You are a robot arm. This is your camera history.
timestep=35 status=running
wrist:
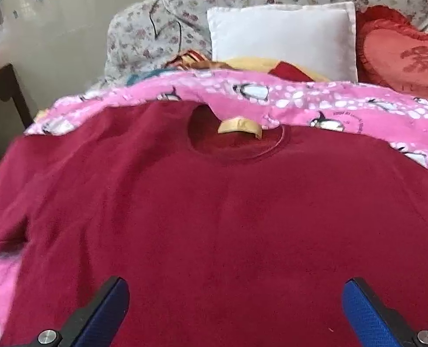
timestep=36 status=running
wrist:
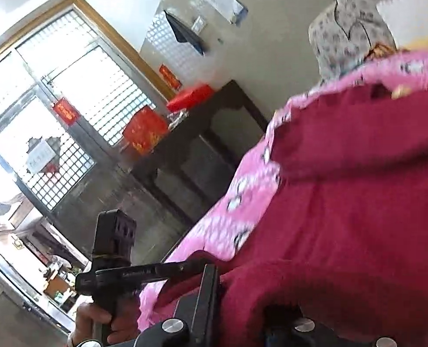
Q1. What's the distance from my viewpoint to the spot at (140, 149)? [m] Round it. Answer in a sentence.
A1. From where the picture was taken, the spot at (140, 149) is about 2.24 metres away.

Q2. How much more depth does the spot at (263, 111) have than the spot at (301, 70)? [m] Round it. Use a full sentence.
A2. The depth of the spot at (263, 111) minus the depth of the spot at (301, 70) comes out to 0.53 metres.

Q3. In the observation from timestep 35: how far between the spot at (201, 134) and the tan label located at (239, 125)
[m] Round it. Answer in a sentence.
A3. The Euclidean distance from the spot at (201, 134) to the tan label located at (239, 125) measures 0.04 metres.

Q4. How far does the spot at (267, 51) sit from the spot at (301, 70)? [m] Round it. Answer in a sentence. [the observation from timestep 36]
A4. The vector from the spot at (301, 70) to the spot at (267, 51) has a length of 0.25 metres.

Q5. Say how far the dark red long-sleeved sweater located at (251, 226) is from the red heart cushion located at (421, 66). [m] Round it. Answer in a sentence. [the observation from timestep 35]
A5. The 3D distance between the dark red long-sleeved sweater located at (251, 226) and the red heart cushion located at (421, 66) comes to 0.67 metres.

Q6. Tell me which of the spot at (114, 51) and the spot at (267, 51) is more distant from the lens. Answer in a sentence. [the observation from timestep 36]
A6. From the camera's viewpoint, the farther of the spot at (114, 51) and the spot at (267, 51) is the spot at (114, 51).

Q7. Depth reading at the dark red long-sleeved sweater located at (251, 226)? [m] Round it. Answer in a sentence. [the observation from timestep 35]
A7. Relative to the camera, the dark red long-sleeved sweater located at (251, 226) sits at a depth of 0.18 metres.

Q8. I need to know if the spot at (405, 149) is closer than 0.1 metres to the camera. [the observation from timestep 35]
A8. no

